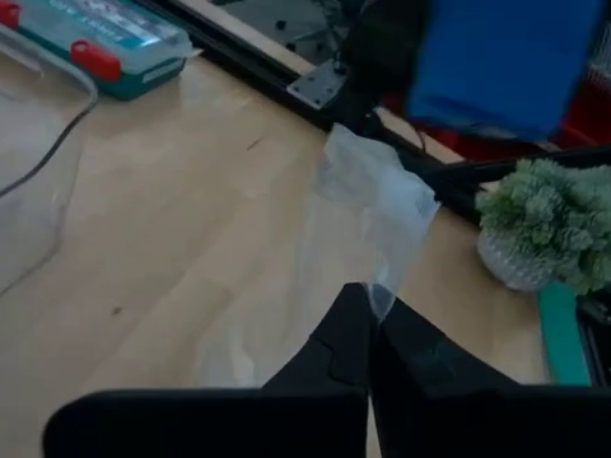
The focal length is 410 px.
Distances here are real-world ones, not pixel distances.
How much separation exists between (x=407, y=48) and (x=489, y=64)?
335mm

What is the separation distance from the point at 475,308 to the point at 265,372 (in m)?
0.238

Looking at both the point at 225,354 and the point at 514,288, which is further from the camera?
the point at 514,288

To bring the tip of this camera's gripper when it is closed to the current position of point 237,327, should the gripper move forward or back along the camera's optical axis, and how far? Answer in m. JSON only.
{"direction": "forward", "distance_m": 0.175}

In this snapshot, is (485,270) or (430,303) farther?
(485,270)

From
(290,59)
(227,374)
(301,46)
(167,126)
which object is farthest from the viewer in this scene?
(301,46)

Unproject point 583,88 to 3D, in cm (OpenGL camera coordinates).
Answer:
(117.8, 59.6, -167.7)

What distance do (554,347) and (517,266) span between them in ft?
0.297

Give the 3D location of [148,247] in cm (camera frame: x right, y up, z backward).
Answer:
(-11.2, -1.3, -30.0)

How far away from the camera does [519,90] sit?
0.123m

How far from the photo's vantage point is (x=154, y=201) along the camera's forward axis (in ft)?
1.090

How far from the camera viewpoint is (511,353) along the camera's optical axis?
0.378m

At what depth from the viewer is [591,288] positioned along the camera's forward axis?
0.384 metres

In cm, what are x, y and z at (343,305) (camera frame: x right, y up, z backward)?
(0.8, -1.7, -8.9)

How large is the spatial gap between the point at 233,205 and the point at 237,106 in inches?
6.79

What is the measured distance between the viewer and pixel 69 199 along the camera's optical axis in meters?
0.301

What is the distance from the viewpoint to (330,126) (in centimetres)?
51.9

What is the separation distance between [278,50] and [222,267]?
18.38 inches

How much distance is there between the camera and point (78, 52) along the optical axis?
367 mm

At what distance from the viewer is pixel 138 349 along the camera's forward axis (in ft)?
0.811

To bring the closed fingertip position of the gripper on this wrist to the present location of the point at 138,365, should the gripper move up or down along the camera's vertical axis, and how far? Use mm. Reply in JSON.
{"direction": "down", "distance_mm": 59}

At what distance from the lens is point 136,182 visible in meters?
0.339

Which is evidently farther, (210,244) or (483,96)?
(210,244)

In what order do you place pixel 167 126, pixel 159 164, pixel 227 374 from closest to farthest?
pixel 227 374, pixel 159 164, pixel 167 126

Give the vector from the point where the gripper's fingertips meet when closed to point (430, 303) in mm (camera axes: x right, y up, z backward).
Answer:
(103, -50, -273)

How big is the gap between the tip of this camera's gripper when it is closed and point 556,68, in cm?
9.3

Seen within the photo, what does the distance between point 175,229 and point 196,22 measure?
14.93 inches
